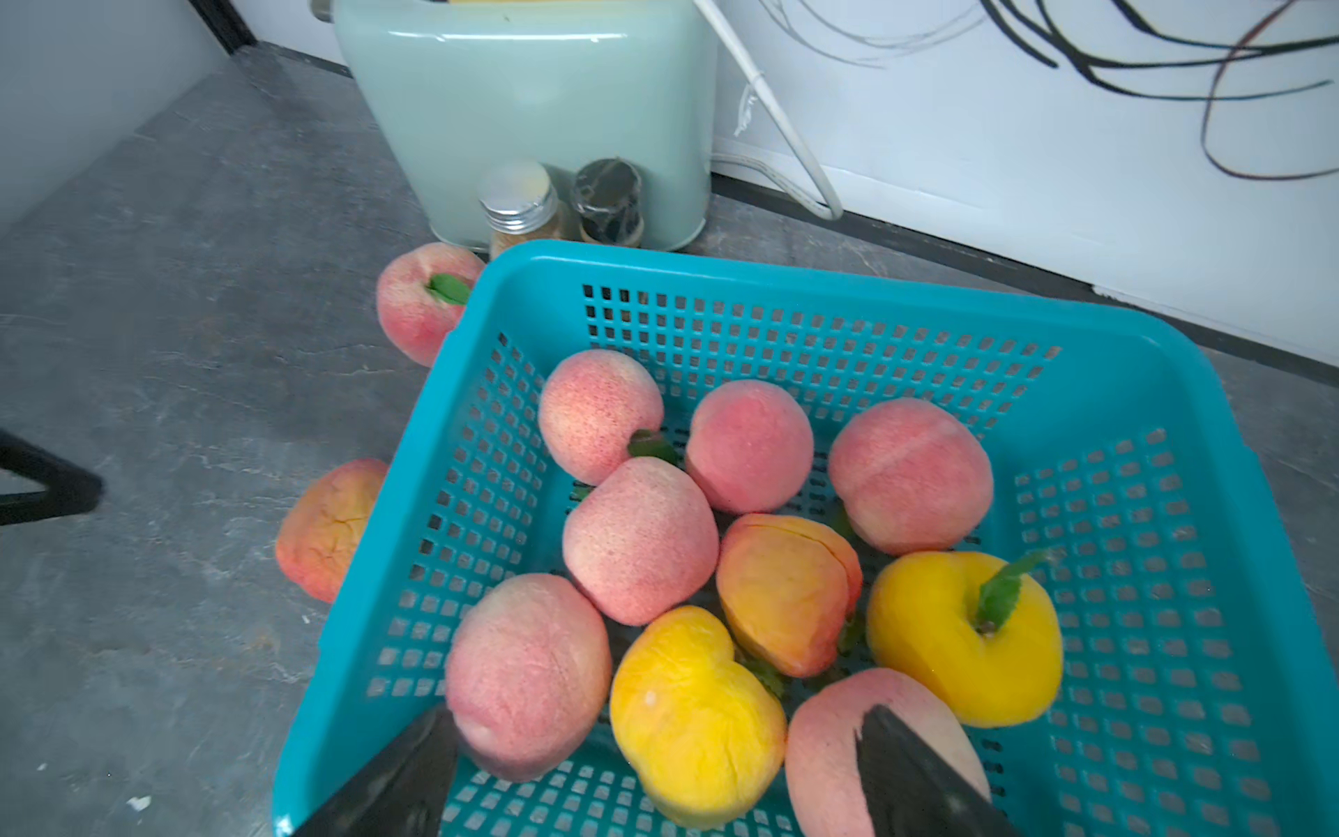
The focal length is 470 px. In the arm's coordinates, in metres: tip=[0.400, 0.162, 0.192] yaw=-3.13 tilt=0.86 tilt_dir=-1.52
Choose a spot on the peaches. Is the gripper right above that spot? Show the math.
Peaches: pixel (638, 536)
Where the gripper would land: (670, 653)
Error right in the picture ~ -0.014 m
Error up in the picture ~ 0.046 m
Picture right, in the arm's axes = (cos(yaw), sin(yaw)) = (cos(-3.13), sin(-3.13)) = (-1.000, -0.012)
Picture up, in the arm's axes = (-sin(yaw), cos(yaw)) = (0.012, -1.000)
Move = error right * picture right + error up * picture up = -0.014 * (-1.000, -0.012) + 0.046 * (0.012, -1.000) = (0.015, -0.046) m
New position = tip + move = (0.400, 0.162) + (0.015, -0.046) = (0.415, 0.116) m
Length of the move = sqrt(0.015**2 + (-0.046)**2) = 0.048 m
Lined up (within 0.02 m)? 0.048 >= 0.02, so no
